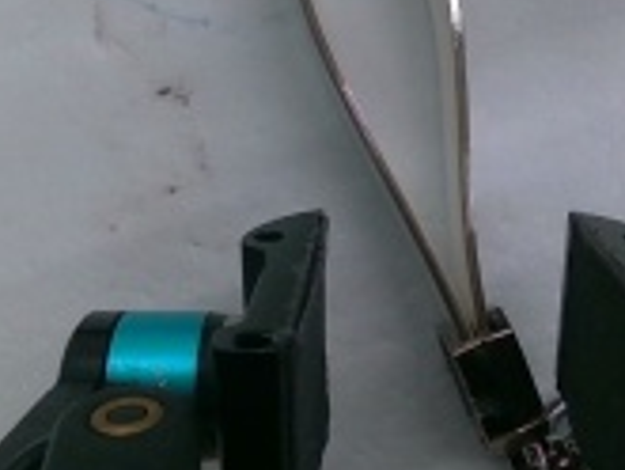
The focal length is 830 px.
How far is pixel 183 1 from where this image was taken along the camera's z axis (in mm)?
127

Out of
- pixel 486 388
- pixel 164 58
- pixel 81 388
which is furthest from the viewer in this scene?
pixel 164 58

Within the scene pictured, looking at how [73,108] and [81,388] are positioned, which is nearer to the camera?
[81,388]

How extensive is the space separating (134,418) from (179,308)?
56mm

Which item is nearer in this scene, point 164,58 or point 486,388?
point 486,388

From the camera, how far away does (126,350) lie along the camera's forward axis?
0.261 feet

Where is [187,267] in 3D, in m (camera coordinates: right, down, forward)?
(-0.019, 0.005, 0.125)

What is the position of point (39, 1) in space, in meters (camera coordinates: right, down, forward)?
(-0.042, -0.036, 0.129)

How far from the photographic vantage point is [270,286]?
0.082 meters

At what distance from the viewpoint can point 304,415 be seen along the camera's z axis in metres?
0.080

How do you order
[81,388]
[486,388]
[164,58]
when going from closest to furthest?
[81,388] → [486,388] → [164,58]

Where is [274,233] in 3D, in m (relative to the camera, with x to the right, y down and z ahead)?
(-0.004, 0.000, 0.096)

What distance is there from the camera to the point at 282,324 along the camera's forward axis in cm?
7.4

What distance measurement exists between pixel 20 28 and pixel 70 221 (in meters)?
0.031

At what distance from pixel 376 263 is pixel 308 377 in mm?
44

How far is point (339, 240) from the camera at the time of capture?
0.124m

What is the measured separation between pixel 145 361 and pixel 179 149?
0.054m

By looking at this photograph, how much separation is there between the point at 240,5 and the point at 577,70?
52mm

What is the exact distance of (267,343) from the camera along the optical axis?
2.87 inches

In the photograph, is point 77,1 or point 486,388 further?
point 77,1

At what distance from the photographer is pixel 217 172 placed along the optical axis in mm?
125

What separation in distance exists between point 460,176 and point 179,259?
1.72 inches

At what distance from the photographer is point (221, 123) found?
126 millimetres
